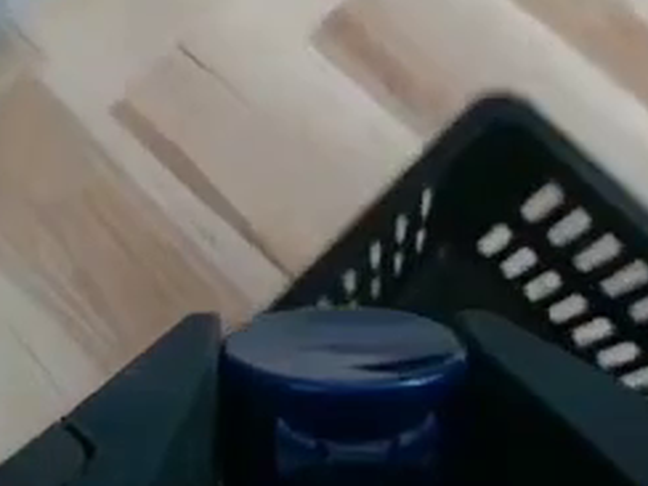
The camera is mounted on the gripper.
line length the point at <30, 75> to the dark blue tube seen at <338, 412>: 0.153 m.
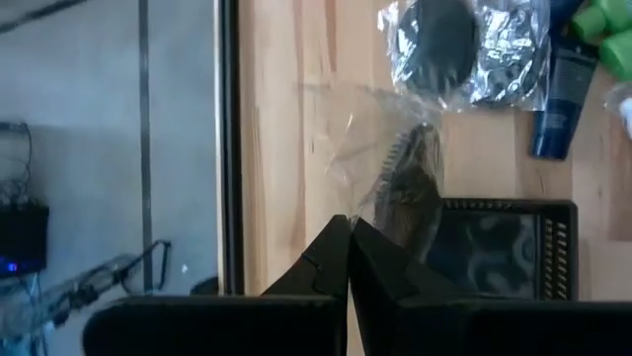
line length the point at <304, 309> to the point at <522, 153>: 0.324 m.
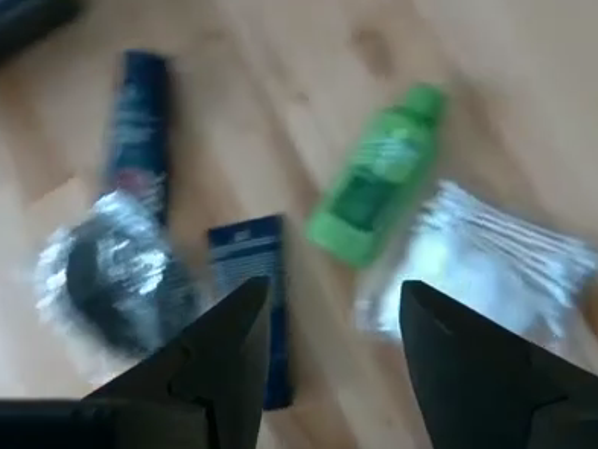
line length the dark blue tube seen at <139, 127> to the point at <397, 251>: 0.158 m.
